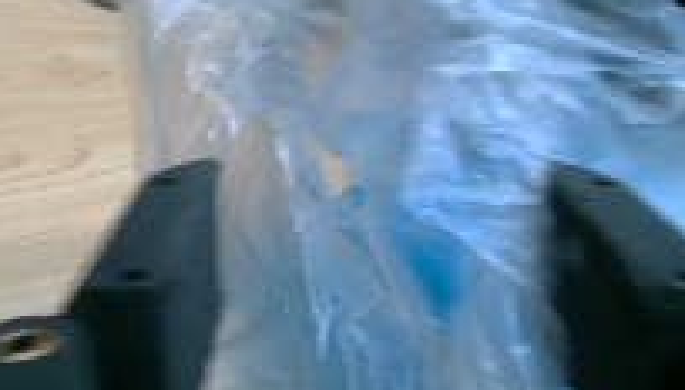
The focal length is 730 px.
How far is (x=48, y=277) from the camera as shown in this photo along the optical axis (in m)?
0.280

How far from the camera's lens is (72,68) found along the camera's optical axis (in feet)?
1.283

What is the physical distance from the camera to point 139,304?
72mm

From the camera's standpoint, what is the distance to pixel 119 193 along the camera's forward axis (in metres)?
0.336

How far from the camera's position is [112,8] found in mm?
462

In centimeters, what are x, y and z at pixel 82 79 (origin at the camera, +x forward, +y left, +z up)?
(38.9, 14.2, 6.3)

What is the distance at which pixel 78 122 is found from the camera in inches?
14.18

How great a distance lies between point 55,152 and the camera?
0.334m

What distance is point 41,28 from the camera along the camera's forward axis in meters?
0.405

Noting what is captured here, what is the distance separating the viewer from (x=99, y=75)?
39.9 centimetres
